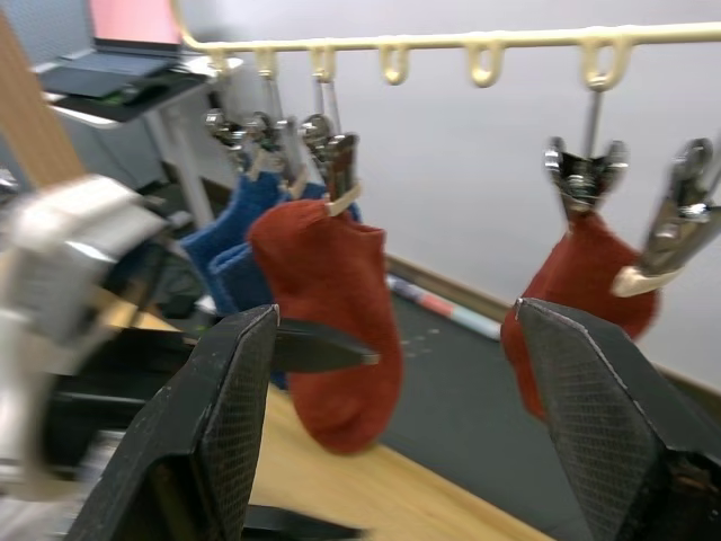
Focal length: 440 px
Estimate the real-world distance between pixel (675, 37) and pixel (375, 455). No need to be exact. Tell me briefly.
Straight-line distance, pixel (675, 37) to pixel (375, 455): 296 millimeters.
Compute the depth of pixel (375, 455) in camera coordinates. No need to be exact. Tell me briefly.
Pixel (375, 455) has a depth from the camera of 323 millimeters.
So is pixel (477, 505) further from the camera than 200 millimeters, would you say? True or false?
true
Which is farther out, pixel (568, 308) or pixel (168, 105)? Answer in a sentence.
Of the two, pixel (568, 308) and pixel (168, 105), the farther is pixel (168, 105).
Which has the lower depth value, pixel (15, 280) or pixel (675, 37)? Answer in a sentence.
Of pixel (15, 280) and pixel (675, 37), nearest the camera position is pixel (15, 280).
